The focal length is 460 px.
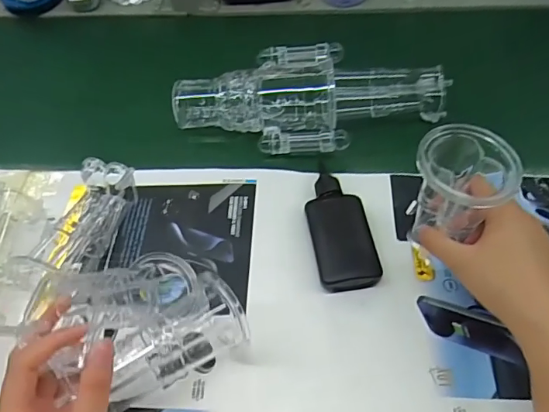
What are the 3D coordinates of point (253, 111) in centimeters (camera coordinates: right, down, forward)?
(-2.2, -10.4, 50.8)

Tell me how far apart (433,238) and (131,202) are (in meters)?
0.295

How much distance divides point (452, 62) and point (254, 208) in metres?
1.286

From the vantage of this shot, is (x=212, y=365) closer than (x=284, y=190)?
Yes

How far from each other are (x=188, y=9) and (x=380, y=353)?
1.800 feet

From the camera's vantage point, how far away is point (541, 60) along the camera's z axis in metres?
1.355

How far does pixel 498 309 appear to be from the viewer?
32.8 cm

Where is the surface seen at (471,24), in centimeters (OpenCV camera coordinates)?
(59.9, -55.4, 141.5)

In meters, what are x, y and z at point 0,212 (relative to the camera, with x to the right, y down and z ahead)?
(-0.257, 0.006, 0.435)

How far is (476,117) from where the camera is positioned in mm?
1591

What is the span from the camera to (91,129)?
735 millimetres

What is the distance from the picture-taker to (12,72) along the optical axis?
749 mm

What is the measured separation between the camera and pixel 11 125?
69.3 centimetres

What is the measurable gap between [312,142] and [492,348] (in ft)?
0.868

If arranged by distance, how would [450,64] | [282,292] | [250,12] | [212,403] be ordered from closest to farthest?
[212,403] → [282,292] → [250,12] → [450,64]

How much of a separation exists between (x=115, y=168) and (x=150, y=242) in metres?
0.079

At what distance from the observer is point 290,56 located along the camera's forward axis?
0.532m

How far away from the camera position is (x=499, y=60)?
56.55 inches

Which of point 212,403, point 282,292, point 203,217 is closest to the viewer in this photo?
point 212,403

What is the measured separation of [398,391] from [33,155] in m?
0.584

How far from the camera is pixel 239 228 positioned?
45.6 cm

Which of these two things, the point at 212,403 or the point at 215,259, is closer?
the point at 212,403
